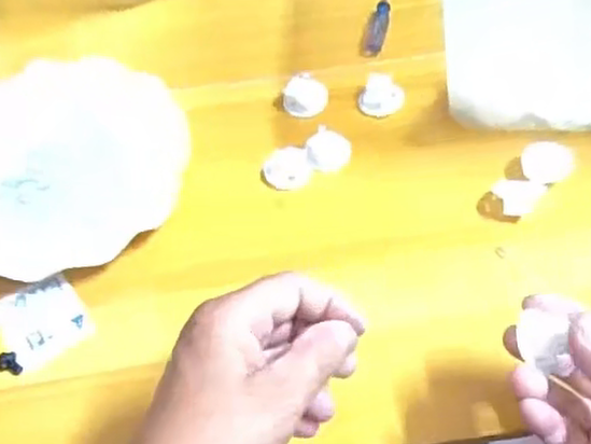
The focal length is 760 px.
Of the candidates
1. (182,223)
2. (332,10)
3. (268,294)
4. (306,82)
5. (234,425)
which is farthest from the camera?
(332,10)

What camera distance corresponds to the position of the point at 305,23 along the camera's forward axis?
2.050 ft

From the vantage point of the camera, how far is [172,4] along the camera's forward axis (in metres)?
0.642

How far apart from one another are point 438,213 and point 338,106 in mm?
112

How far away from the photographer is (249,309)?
0.356 m

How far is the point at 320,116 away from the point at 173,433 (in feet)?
0.977

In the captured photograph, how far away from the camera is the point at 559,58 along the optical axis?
0.561 metres

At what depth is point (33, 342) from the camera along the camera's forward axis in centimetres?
47.9

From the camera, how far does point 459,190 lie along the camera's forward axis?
1.718 feet

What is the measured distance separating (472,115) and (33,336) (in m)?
0.333

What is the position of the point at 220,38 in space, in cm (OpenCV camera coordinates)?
(-6.1, -15.0, 62.4)

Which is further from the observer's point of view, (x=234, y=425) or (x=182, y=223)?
(x=182, y=223)

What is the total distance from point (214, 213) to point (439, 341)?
17.0cm

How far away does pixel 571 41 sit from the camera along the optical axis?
567mm

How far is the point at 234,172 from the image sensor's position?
52.8cm

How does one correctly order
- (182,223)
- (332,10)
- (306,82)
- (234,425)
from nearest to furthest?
(234,425), (182,223), (306,82), (332,10)

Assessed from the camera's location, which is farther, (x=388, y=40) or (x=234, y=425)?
(x=388, y=40)

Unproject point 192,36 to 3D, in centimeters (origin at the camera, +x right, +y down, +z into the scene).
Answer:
(-8.4, -15.2, 62.5)

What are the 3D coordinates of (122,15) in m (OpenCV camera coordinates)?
(-0.144, -0.172, 0.638)

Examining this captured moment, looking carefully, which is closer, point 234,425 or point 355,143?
point 234,425

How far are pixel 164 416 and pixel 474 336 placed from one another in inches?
8.64

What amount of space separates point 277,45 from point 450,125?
16.2 centimetres

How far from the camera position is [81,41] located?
62.4cm
